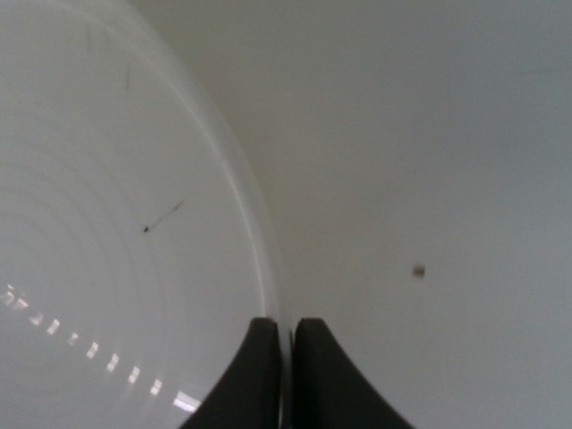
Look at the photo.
Query: Distance of the white bowl at (32, 204) from the lens?
Result: roughly 156 mm
Query: what depth is pixel (82, 179) at
Result: roughly 152 mm
Query: i need the depth for pixel (323, 47)
Result: roughly 140 mm
Query: Depth reading at pixel (224, 328)?
Result: roughly 151 mm
Query: Pixel (93, 175) — depth?
Result: roughly 151 mm
